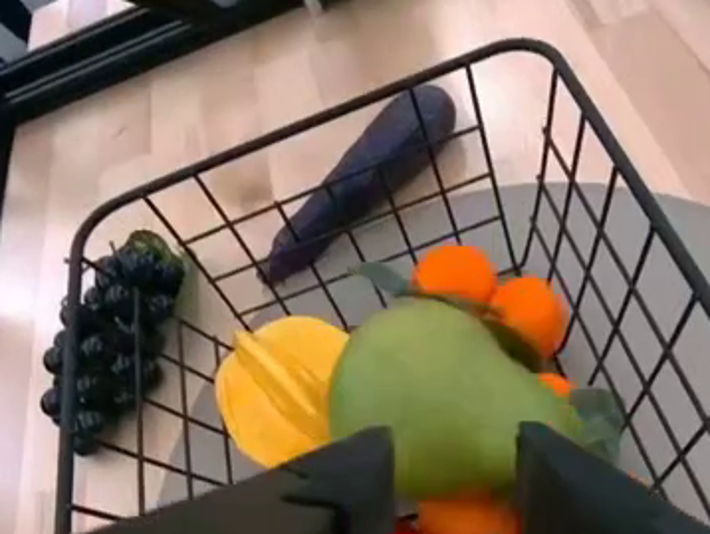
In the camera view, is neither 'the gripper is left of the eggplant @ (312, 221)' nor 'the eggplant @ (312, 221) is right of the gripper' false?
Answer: no
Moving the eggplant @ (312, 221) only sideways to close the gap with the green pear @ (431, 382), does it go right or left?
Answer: right
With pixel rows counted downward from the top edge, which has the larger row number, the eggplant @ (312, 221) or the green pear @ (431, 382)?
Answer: the green pear
